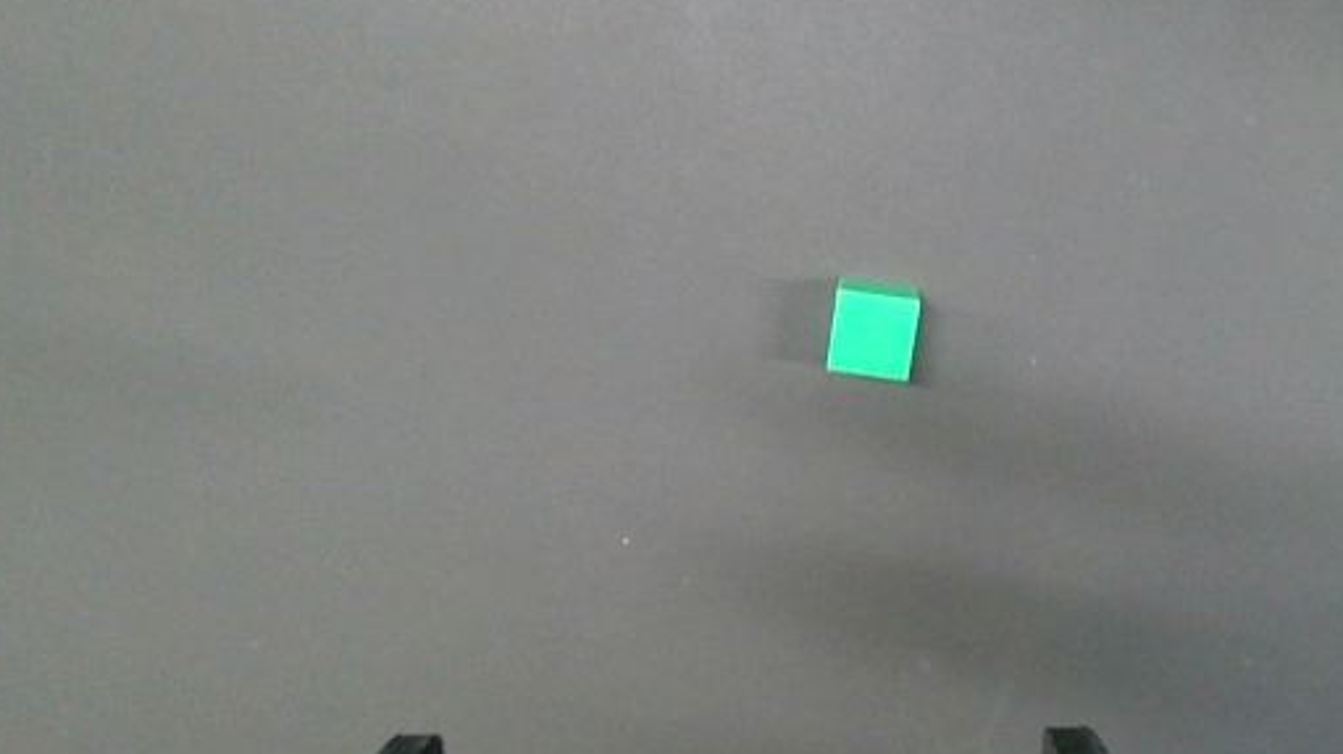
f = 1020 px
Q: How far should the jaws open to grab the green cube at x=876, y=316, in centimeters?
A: My estimate is 3.6 centimeters.
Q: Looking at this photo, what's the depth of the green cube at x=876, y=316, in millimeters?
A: The depth is 434 millimeters.
